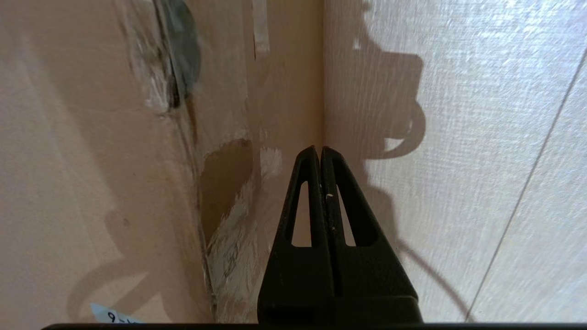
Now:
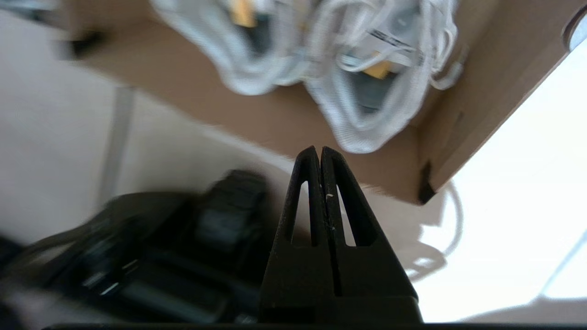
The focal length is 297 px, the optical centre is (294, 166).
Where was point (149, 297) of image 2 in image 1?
out of view
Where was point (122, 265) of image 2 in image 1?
out of view
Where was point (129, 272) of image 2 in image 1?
out of view
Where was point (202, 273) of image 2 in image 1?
out of view
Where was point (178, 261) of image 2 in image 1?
out of view
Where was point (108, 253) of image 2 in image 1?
out of view
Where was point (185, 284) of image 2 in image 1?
out of view
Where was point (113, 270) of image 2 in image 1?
out of view
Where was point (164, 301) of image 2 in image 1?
out of view
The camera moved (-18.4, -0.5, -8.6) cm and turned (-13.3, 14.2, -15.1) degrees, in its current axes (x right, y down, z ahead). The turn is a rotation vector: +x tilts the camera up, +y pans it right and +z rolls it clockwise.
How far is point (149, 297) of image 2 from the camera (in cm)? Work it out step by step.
Same point in image 1: out of view, so can't triangulate
Depth ≈ 26.1 cm
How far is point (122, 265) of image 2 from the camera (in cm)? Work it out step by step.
Same point in image 1: out of view, so can't triangulate
Depth ≈ 27.7 cm
